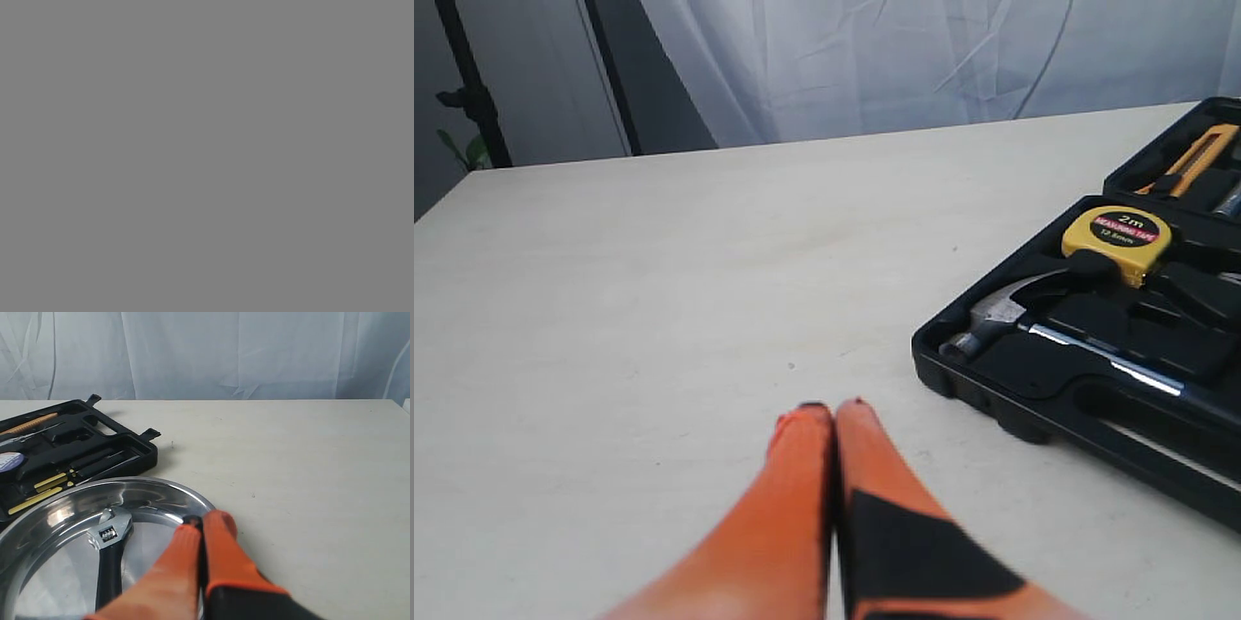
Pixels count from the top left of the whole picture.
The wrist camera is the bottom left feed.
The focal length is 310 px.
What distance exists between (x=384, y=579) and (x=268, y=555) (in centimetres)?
11.2

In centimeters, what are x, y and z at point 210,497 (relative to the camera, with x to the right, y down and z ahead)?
(0.9, 5.9, 41.9)

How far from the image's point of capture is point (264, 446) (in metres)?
0.523

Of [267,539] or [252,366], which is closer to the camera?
[267,539]

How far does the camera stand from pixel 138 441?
19.36 inches

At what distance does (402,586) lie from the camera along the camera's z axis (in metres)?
0.303

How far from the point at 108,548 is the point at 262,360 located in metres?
0.523

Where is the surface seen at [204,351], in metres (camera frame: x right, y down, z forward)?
(0.000, -0.223, 0.699)

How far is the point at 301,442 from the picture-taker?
1.740 ft

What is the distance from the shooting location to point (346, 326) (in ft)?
2.118

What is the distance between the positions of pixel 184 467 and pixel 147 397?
350 millimetres

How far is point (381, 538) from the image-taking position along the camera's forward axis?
354mm

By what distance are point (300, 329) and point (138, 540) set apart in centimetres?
53.6

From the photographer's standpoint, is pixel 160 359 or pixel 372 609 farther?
pixel 160 359

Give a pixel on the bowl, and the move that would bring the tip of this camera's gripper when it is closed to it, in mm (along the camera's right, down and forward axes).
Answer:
[160, 488], offset (-52, 12, 262)

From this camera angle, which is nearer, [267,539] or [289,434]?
[267,539]

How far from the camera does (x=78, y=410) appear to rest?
1.973 ft

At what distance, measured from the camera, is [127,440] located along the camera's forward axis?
20.02 inches
